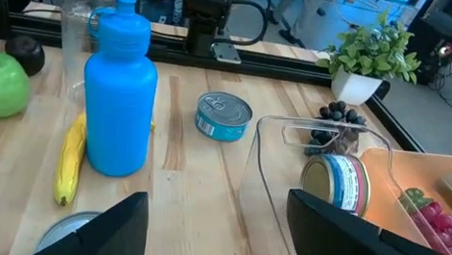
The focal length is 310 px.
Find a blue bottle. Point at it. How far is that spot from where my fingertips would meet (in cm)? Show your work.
Where the fingertips would meet: pixel (225, 207), depth: about 10.9 cm
Blue bottle: pixel (121, 75), depth: about 29.2 cm
Forward = object depth - fingertip depth = 29.2 - 10.9 = 18.3 cm
Right of the fingertips: about -8.0 cm
Down from the fingertips: about -9.2 cm
Straight-line distance = sqrt(forward^2 + right^2 + down^2) = sqrt(18.3^2 + (-8.0)^2 + (-9.2)^2) = 22.0 cm
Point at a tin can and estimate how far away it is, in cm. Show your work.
Pixel: (223, 116)
Opposite edges: (198, 105), (246, 127)
Apparent size = sqrt((246 - 198)^2 + (127 - 105)^2) = 53 px
Real size: about 7.8 cm
Depth = focal length * real size / apparent size = 310 * 7.8 / 53 = 45.6 cm
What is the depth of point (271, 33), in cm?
330.2
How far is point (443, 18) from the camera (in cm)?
307.2
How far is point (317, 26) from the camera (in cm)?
383.4
